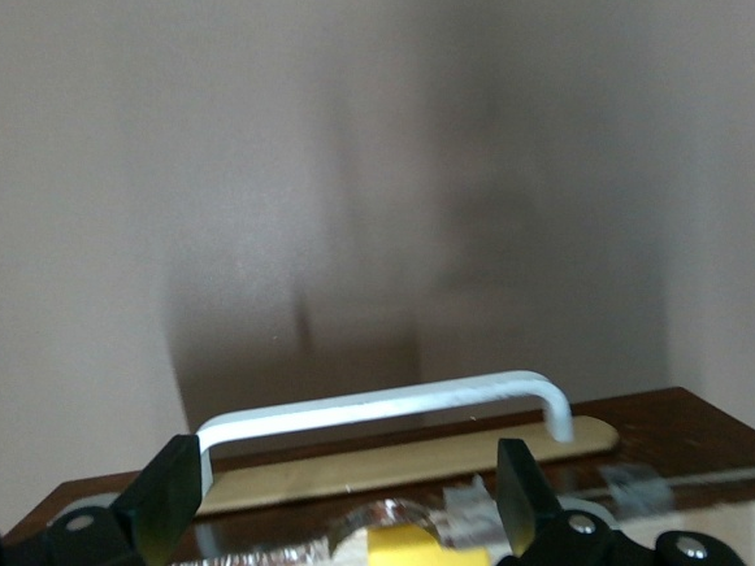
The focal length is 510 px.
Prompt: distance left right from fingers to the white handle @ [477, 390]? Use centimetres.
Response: 5.1 centimetres to the right

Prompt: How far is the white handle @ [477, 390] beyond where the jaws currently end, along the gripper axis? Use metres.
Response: ~0.051 metres

